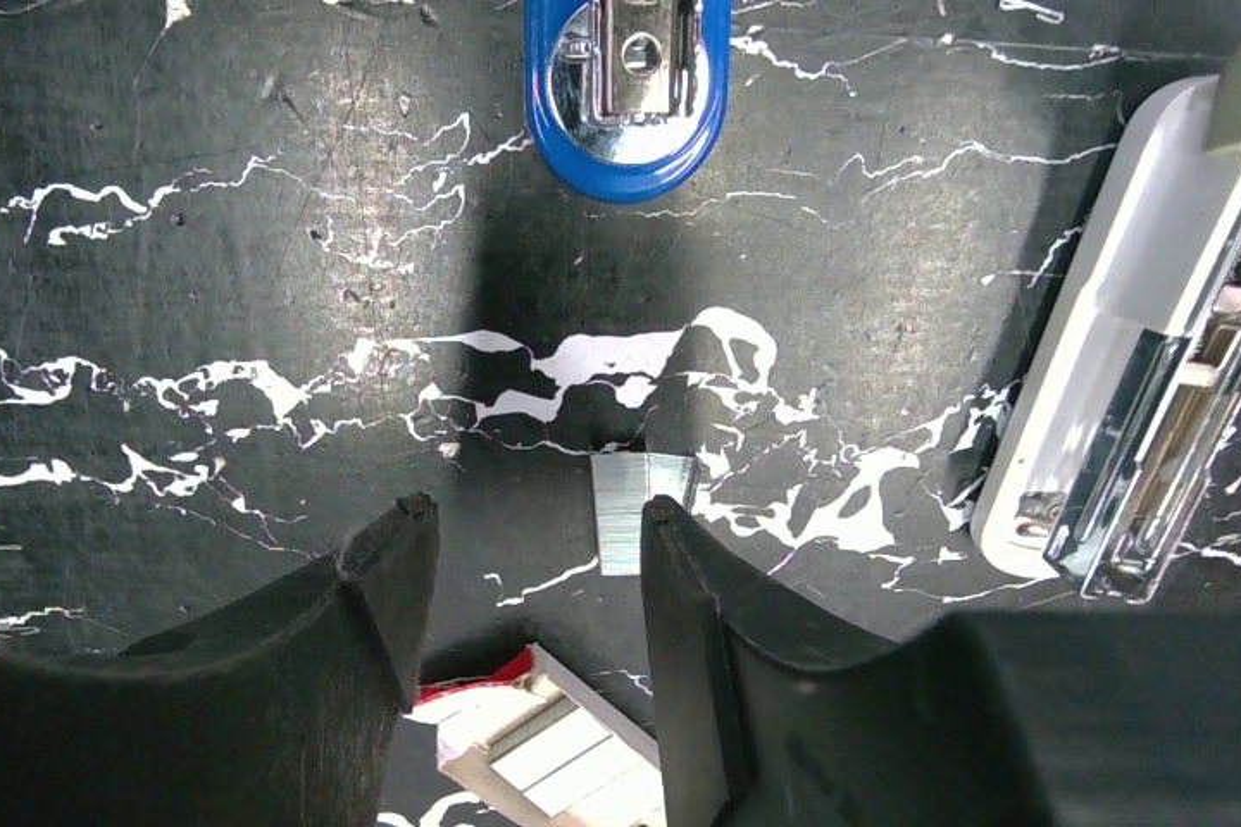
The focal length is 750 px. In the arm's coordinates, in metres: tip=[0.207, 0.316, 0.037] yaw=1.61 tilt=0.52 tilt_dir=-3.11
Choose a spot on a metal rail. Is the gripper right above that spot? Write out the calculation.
Metal rail: at (1126, 397)
Where the gripper would land: (537, 465)
Offset right in the image ≈ 0.114 m
Offset up in the image ≈ 0.024 m
Image right, in the arm's axes = (cos(yaw), sin(yaw)) = (cos(1.61), sin(1.61)) = (-0.039, 0.999)
Image up, in the arm's axes = (-sin(yaw), cos(yaw)) = (-0.999, -0.039)
Move = offset right × image right + offset up × image up = 0.114 × (-0.039, 0.999) + 0.024 × (-0.999, -0.039) = (-0.028, 0.113) m
Target = tip + move = (0.207, 0.316) + (-0.028, 0.113) = (0.179, 0.429) m
Length of the move = √((-0.028)² + 0.113²) = 0.116 m
Lined up (within 0.02 m)? 0.116 ≥ 0.02, so no
